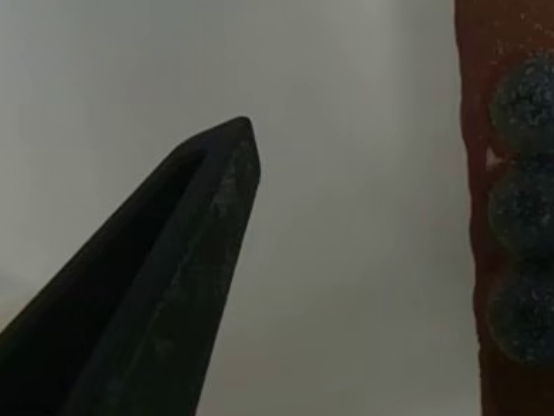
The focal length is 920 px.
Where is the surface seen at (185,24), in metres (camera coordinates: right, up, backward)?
(-0.020, 0.043, -0.224)

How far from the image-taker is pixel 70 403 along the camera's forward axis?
82mm

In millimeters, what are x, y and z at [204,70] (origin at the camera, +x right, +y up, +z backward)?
(-15, 32, -223)

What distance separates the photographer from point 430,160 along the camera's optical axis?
0.667 ft

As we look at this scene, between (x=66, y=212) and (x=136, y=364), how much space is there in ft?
0.527

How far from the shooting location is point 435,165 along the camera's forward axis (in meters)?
0.203

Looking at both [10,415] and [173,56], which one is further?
[173,56]

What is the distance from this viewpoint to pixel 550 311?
0.144 meters

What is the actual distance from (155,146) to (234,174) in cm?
11.8

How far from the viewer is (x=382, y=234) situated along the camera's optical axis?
0.210 meters

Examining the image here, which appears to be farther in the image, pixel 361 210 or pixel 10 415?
pixel 361 210

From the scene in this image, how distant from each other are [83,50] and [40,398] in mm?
160

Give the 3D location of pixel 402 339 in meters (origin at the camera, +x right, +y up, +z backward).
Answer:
(0.029, -0.030, -0.212)

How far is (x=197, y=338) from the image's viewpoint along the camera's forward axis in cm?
10.3

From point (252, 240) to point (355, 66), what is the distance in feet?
0.157

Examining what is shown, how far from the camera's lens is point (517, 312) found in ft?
0.482

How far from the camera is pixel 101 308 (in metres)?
0.095

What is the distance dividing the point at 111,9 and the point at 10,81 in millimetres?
33

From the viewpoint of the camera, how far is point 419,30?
20.0 centimetres
